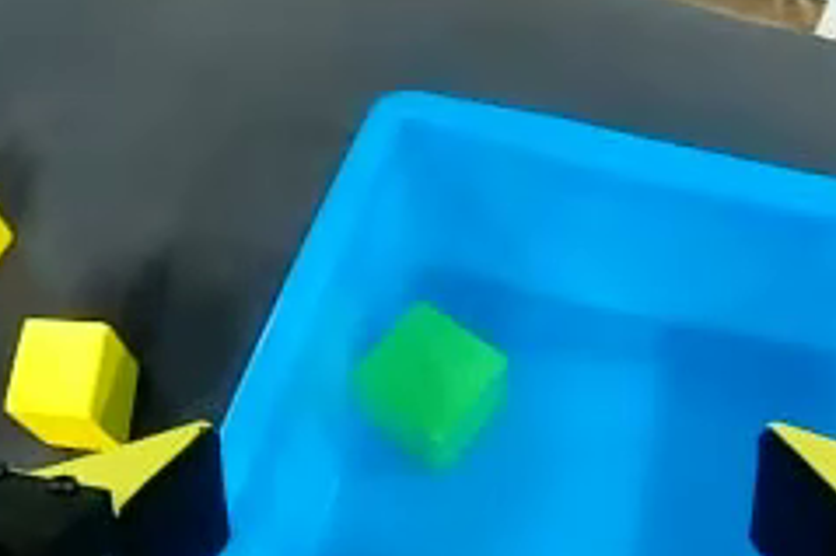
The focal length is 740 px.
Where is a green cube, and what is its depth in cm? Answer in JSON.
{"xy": [428, 386], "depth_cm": 18.1}
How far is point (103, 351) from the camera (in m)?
0.182
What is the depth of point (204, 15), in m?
0.314
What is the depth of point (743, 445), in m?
0.203
